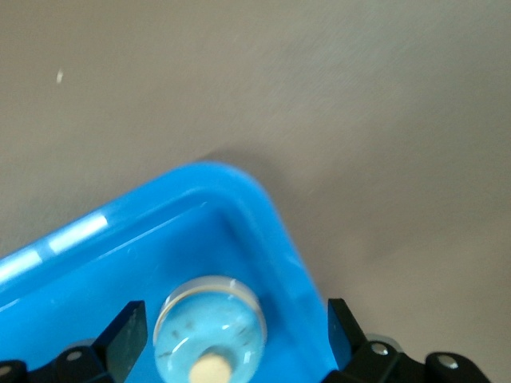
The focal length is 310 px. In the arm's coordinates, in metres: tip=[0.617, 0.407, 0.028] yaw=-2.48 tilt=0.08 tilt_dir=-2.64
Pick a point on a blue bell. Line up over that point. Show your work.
Blue bell: pixel (209, 330)
Spot straight below the gripper: (236, 304)
Offset right in the image ≈ -0.015 m
Offset up in the image ≈ -0.008 m
Image right, in the arm's axes = (cos(yaw), sin(yaw)) = (cos(-2.48), sin(-2.48)) = (-0.789, -0.614)
Image up, in the arm's axes = (-sin(yaw), cos(yaw)) = (0.614, -0.789)
Move = offset right × image right + offset up × image up = -0.015 × (-0.789, -0.614) + (-0.008) × (0.614, -0.789) = (0.007, 0.016) m
New position = tip + move = (0.617, 0.407) + (0.007, 0.016) = (0.624, 0.423) m
Length of the move = √(0.007² + 0.016²) = 0.017 m
Lined up before the move (within 0.02 m)? 0.017 < 0.02, so yes
